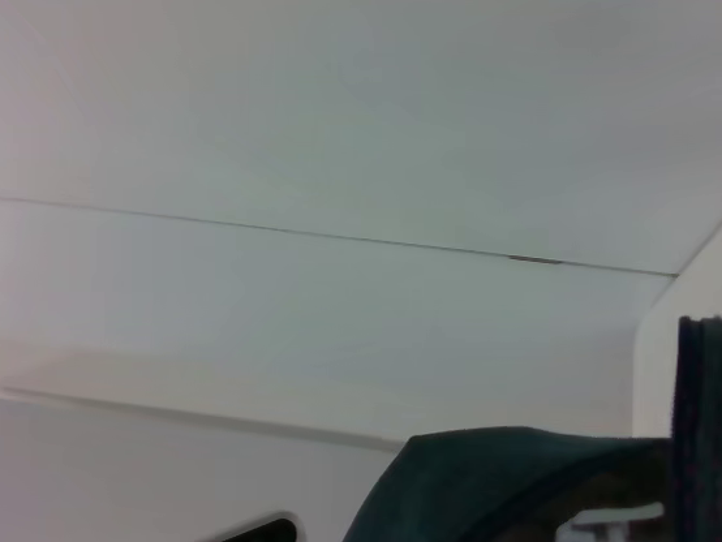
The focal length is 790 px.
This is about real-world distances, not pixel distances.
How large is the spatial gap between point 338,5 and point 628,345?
491 mm

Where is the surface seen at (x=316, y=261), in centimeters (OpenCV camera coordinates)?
(-3.8, -0.8, 66.8)

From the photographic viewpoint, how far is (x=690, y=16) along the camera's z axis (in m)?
0.400

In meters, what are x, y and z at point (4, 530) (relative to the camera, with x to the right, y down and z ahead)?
(-0.571, 0.418, 1.301)

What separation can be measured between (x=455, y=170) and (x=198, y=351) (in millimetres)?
490

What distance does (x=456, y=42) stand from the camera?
0.425 metres

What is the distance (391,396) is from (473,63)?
0.607 m

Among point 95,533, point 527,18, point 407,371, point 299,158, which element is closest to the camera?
point 527,18

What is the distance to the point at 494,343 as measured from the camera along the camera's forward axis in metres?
0.781

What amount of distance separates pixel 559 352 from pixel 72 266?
475 mm

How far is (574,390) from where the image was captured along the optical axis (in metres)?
0.864

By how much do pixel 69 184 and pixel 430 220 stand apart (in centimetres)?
27.1

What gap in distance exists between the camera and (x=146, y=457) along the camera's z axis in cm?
127.2

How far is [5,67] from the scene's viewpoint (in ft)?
1.586

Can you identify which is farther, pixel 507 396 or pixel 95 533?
pixel 95 533

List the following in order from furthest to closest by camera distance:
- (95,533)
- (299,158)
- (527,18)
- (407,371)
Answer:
(95,533)
(407,371)
(299,158)
(527,18)

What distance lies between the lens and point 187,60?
457 mm

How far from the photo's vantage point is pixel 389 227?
604mm

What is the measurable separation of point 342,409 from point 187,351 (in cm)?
22.6

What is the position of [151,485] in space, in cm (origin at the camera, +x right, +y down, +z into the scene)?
(-33.1, 34.0, 127.4)

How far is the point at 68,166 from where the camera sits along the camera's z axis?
57.8 centimetres

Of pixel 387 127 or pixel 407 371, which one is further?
pixel 407 371

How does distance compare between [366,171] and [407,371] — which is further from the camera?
[407,371]
